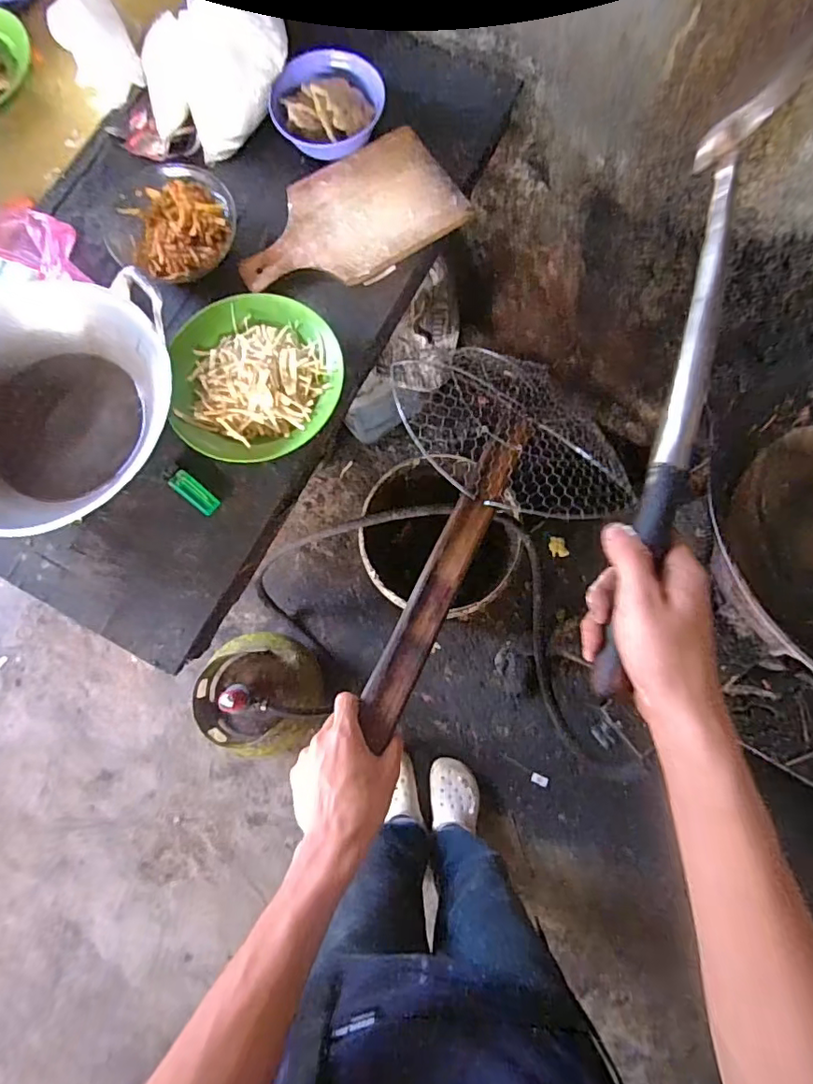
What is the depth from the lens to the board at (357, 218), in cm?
72.0
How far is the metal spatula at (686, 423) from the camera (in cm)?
34.5
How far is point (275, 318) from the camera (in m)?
0.63
